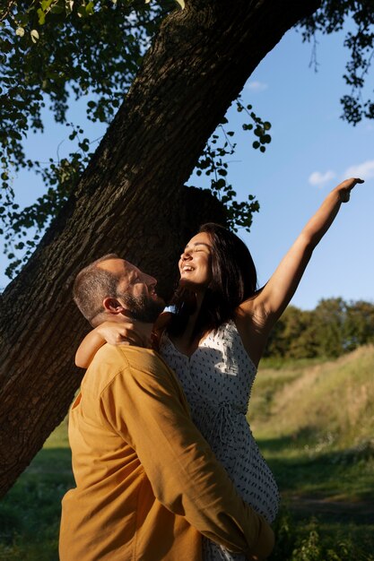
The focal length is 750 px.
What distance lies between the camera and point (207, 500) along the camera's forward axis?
7.69 feet

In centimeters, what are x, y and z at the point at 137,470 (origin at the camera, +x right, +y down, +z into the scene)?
(-17, 64, 252)

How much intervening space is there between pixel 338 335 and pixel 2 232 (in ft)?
70.9

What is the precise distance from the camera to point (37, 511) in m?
10.1

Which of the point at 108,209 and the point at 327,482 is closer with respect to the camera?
the point at 108,209

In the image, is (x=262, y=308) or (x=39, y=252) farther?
(x=39, y=252)

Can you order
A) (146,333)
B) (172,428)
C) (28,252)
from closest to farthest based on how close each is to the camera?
(172,428) < (146,333) < (28,252)

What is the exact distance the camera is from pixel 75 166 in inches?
225

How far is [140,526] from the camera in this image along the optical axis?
8.29 feet

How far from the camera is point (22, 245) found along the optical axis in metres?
5.71

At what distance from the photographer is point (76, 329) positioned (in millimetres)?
4344

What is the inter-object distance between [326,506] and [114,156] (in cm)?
810

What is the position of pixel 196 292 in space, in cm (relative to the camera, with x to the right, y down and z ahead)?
(4, 5, 329)

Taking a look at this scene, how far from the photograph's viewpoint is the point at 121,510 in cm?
252

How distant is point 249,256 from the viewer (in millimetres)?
3297

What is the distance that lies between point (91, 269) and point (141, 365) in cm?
54

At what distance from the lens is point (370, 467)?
13.2 meters

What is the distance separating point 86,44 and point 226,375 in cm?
363

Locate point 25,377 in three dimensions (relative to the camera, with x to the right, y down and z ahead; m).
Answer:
(-0.95, 0.57, 4.40)

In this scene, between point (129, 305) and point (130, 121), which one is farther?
point (130, 121)

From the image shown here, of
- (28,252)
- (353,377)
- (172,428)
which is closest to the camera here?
(172,428)

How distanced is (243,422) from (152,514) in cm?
58

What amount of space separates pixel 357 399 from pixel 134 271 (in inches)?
550
